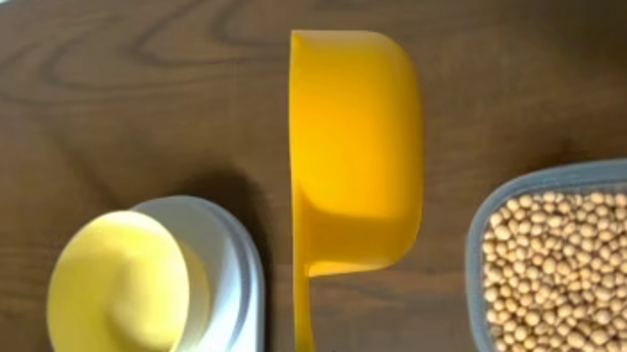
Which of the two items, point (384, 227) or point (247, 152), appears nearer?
point (384, 227)

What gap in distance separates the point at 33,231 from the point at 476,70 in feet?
1.367

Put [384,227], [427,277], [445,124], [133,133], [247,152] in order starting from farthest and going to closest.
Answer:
[133,133]
[247,152]
[445,124]
[427,277]
[384,227]

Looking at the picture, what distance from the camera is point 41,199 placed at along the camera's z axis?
54.1 centimetres

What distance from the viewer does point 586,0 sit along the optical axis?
1.304ft

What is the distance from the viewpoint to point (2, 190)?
566mm

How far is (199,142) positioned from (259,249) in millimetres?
112

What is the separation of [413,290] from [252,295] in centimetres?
11.2

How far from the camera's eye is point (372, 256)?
0.108 meters

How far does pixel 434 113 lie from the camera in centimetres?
41.6

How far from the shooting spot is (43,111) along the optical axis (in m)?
0.573

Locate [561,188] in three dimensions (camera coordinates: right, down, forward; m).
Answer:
(0.130, 0.007, 0.308)

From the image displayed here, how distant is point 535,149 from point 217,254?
0.741ft

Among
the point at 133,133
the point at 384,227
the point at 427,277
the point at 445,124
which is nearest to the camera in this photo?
the point at 384,227

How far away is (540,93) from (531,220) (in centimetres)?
12.2

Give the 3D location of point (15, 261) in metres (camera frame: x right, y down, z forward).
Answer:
(-0.282, 0.081, 0.534)

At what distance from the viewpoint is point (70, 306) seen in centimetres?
40.2

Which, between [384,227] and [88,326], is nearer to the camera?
[384,227]

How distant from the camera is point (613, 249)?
0.298 metres

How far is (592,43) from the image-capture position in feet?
1.274

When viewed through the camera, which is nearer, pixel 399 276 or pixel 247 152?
pixel 399 276

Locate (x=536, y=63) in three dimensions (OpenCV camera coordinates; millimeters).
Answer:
(150, -75, 398)
